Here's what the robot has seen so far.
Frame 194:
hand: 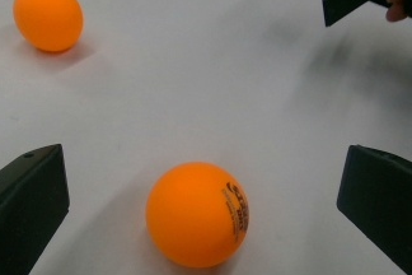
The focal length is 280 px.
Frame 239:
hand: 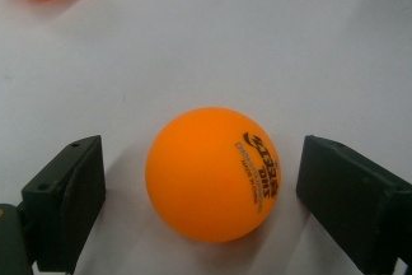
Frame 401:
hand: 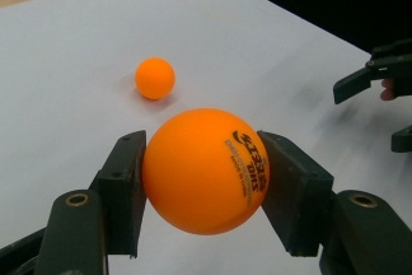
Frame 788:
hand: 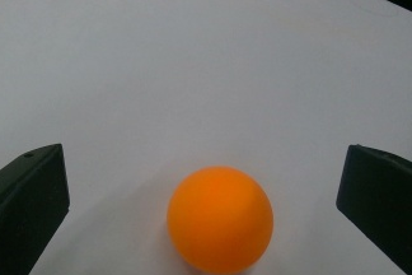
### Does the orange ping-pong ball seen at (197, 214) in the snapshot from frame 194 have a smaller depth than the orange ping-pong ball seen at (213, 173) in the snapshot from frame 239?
No

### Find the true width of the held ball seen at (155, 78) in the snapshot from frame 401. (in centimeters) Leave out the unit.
3.8

